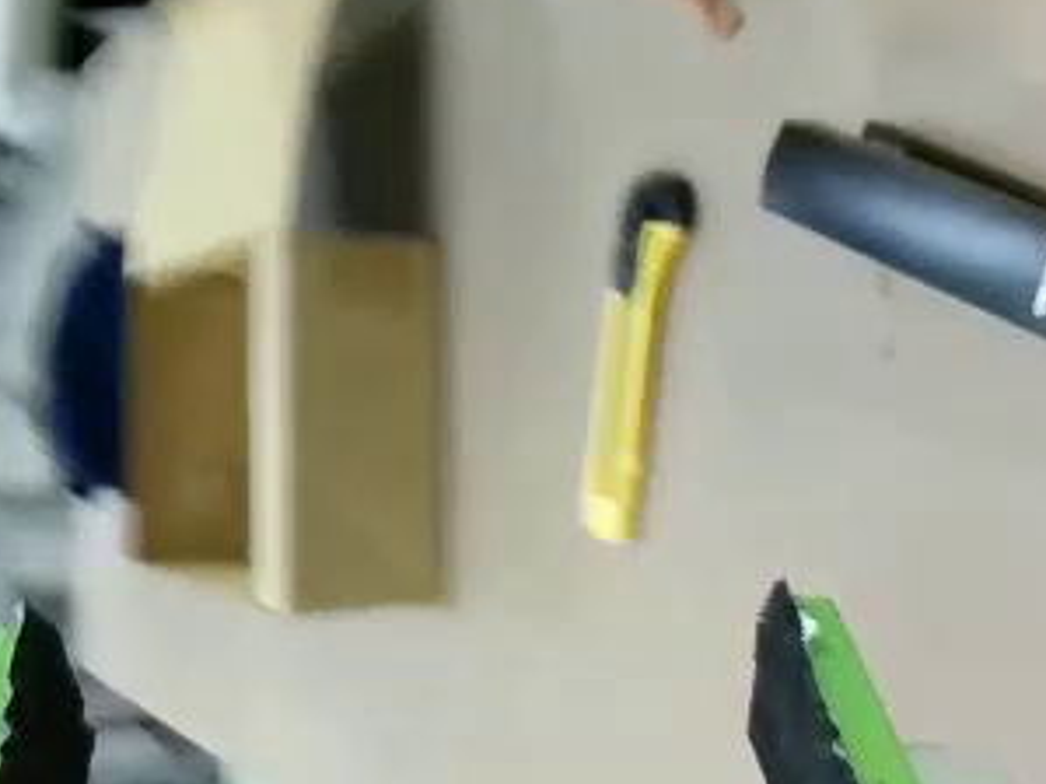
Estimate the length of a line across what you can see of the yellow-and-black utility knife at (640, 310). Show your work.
True size ≈ 14.5 cm
Edge pixels: (601, 536), (664, 174)
Apparent size = sqrt((664 - 601)^2 + (536 - 174)^2) = 367 px
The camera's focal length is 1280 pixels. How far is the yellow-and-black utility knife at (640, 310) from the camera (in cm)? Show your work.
Depth = focal length * true size / apparent size = 1280 * 14.5 / 367 = 50.6 cm
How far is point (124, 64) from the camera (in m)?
1.142
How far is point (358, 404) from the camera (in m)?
0.597
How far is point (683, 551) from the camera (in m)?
0.463
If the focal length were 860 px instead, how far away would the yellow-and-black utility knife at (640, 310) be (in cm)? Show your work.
Depth = focal length * true size / apparent size = 860 * 14.5 / 367 = 34.0 cm
